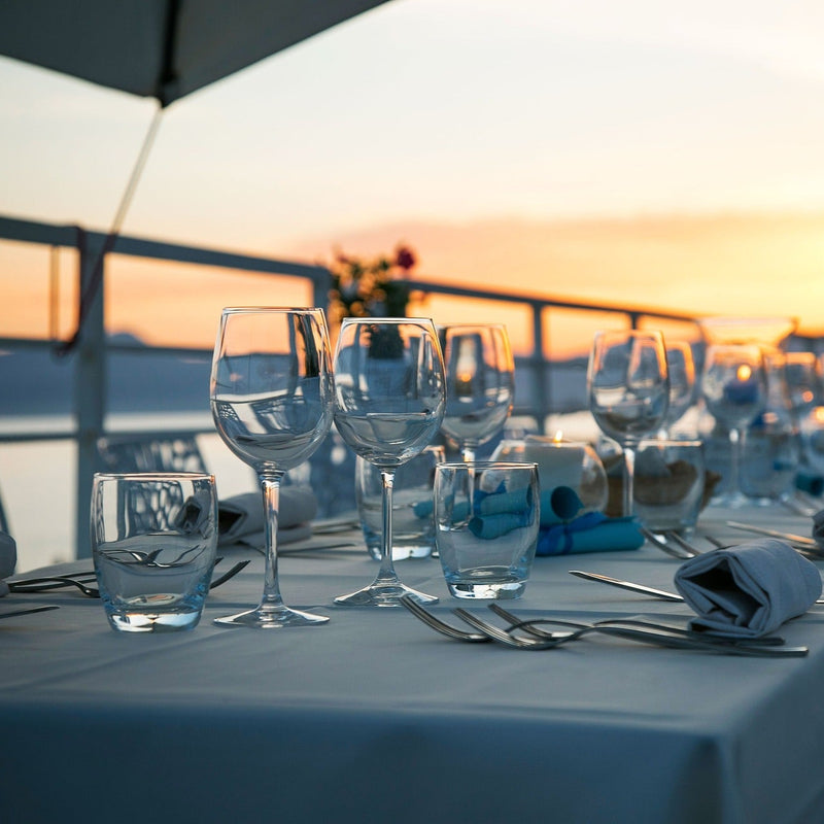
farther target (the candle holder at x=561, y=466, the wine glass at x=273, y=416): the candle holder
farther target (the blue napkin at x=581, y=527, the water glass at x=155, y=547): the blue napkin
farther target (the knife at x=627, y=585, the silverware on table at x=628, y=636): the knife
farther target (point x=731, y=373, point x=801, y=687): point x=731, y=373
point x=273, y=436 depth (from camera): 105 cm
